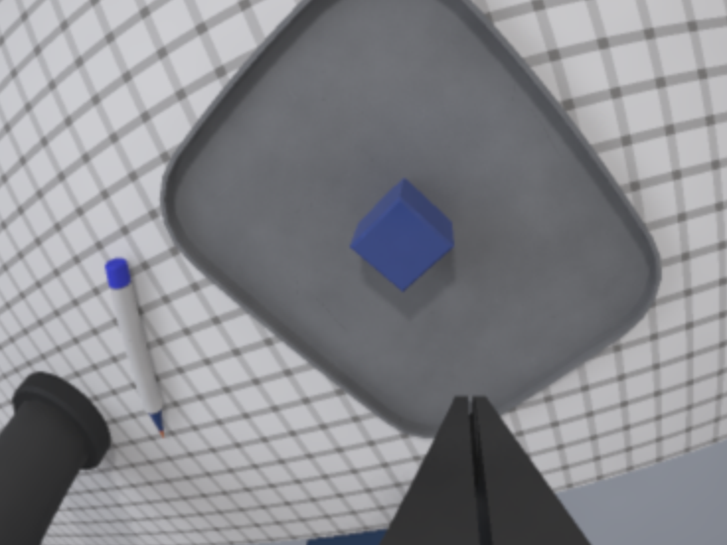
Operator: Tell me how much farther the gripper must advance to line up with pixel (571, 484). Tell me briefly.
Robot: Around 4.4 inches to go.
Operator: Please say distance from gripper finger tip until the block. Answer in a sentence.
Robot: I estimate 3.4 inches.
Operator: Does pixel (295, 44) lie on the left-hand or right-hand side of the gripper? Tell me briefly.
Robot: Confirmed: left.
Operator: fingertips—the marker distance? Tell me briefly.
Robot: roughly 8.5 inches
